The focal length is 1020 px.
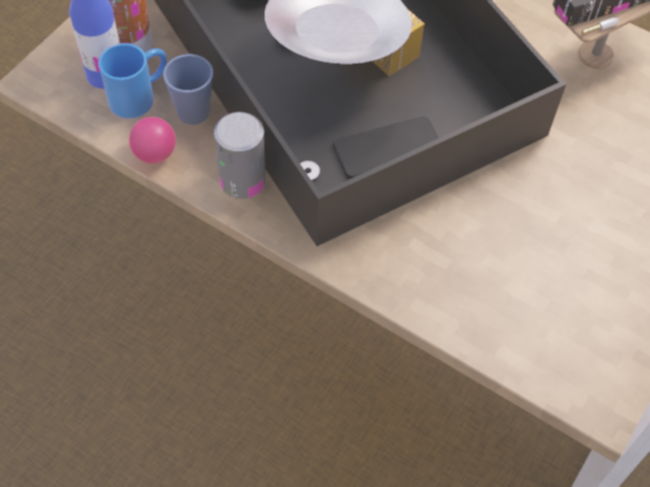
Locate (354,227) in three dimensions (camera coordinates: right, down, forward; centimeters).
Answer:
(4.2, -2.2, 143.6)

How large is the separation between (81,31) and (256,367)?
32.46 inches

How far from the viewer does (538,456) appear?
1.951 metres

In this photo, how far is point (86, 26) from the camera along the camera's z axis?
4.728ft

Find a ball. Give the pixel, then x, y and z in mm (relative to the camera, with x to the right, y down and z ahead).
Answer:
(151, 140), at (-243, -145, 1435)

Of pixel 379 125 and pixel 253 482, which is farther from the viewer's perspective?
pixel 253 482

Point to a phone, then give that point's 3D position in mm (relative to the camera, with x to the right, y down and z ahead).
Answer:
[382,144], at (84, -146, 1501)

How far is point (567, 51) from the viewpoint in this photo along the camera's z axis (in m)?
1.620

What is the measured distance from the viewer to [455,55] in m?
1.606

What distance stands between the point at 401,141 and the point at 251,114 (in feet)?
0.759

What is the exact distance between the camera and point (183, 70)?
1.498 metres

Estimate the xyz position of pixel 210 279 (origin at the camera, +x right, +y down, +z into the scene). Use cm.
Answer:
(-23.9, 7.5, 213.3)

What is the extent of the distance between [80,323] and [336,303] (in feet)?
1.715

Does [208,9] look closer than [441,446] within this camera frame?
Yes

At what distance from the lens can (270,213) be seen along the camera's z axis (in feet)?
4.748

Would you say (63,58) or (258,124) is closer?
(258,124)

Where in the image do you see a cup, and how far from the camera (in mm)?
(190, 78), 1514 mm

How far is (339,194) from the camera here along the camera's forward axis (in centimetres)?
133.7

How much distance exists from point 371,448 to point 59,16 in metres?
1.325

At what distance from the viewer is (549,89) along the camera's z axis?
4.667 feet

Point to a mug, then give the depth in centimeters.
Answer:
(131, 89), 147.6 centimeters
